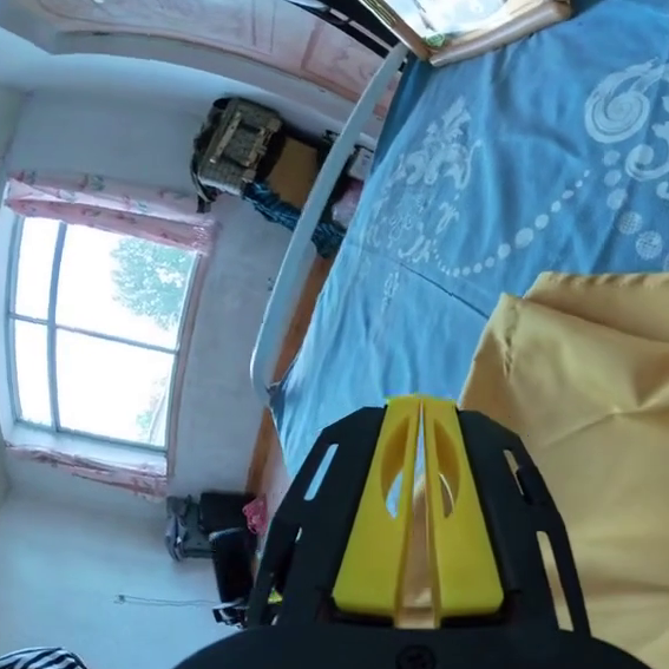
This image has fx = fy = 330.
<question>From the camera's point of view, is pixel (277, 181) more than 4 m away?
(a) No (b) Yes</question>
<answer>a</answer>
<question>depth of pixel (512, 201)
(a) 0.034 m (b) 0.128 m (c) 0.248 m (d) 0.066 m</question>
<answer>c</answer>
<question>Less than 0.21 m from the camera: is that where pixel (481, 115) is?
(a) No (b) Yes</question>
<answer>a</answer>
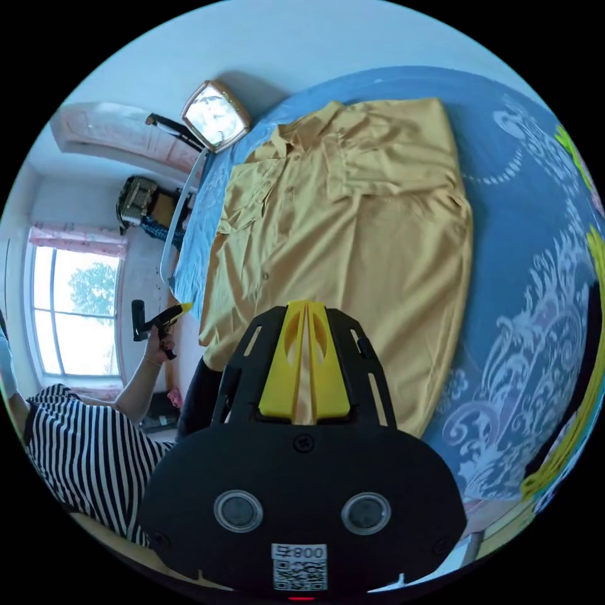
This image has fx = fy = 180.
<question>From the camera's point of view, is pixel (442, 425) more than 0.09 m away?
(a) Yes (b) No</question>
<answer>a</answer>
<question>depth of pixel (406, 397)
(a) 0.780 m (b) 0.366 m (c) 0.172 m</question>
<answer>c</answer>
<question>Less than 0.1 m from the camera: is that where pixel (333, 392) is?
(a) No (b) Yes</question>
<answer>b</answer>
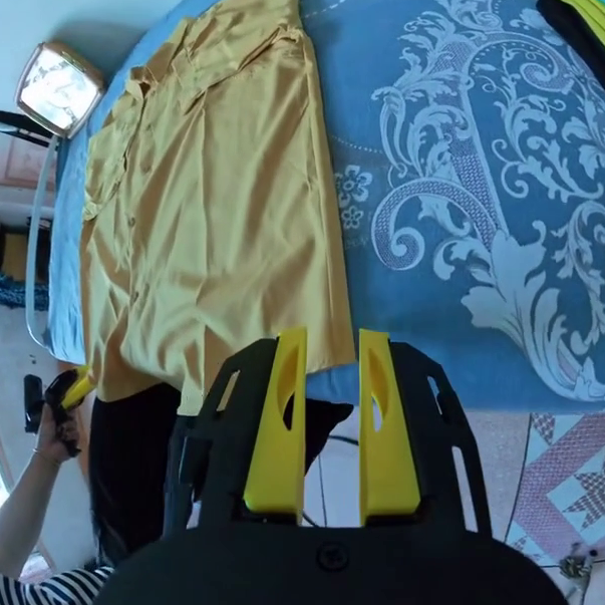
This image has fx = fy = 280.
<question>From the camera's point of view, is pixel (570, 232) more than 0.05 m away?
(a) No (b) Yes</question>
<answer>b</answer>
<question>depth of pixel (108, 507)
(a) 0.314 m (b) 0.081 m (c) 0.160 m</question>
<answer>a</answer>
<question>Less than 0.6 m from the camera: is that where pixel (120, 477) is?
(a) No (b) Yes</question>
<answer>b</answer>
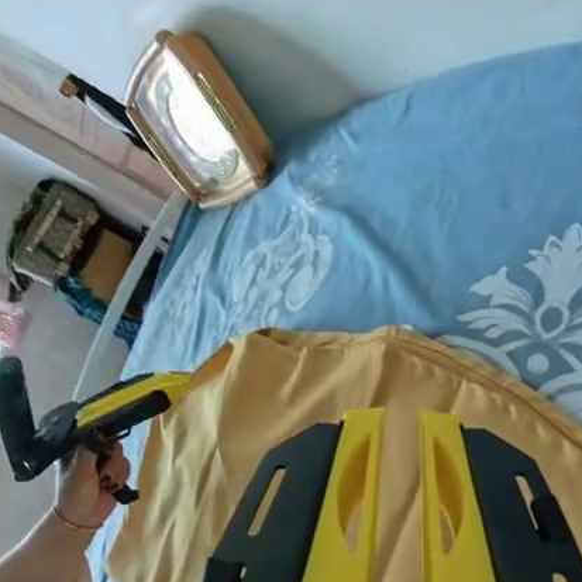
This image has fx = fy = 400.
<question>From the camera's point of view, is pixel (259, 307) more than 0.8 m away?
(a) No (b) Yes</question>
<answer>a</answer>
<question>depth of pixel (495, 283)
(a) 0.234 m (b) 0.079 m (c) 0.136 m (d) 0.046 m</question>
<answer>a</answer>
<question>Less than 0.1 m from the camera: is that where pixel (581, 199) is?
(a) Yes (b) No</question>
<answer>b</answer>
